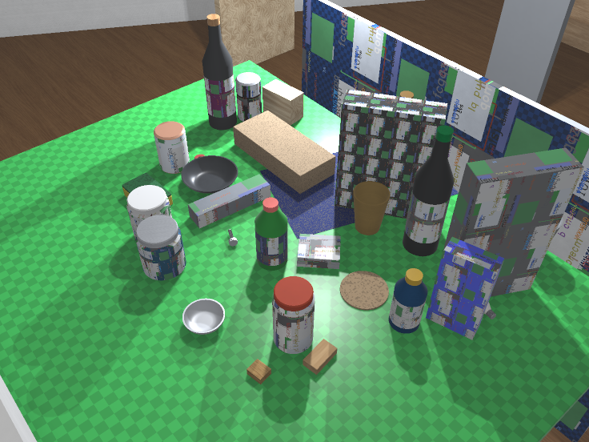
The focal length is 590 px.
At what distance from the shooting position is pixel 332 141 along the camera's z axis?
1.557 m

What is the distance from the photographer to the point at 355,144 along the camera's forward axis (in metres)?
1.242

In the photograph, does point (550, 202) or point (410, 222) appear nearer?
point (550, 202)

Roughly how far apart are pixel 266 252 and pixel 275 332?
19.1 centimetres

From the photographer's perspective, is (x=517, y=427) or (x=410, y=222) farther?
(x=410, y=222)

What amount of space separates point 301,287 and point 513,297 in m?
0.460

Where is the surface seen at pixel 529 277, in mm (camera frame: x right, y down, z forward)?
(464, 111, 1173)

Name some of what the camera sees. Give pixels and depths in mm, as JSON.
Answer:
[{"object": "block", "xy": [258, 371], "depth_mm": 1048}, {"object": "box", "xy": [514, 210], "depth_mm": 1017}, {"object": "bottle", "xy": [408, 302], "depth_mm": 1060}]

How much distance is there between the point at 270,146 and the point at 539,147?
2.167 ft

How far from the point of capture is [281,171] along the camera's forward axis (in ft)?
4.675

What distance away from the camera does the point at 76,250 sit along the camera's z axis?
1274mm

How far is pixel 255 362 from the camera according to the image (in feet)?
3.479

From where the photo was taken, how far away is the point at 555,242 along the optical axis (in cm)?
154.9

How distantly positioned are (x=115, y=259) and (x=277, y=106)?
2.035 feet

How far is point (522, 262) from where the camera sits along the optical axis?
3.710ft

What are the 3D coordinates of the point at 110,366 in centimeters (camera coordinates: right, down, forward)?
(-33.4, 26.3, 107.0)

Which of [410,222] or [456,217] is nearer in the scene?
[456,217]

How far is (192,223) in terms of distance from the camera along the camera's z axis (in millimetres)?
1335
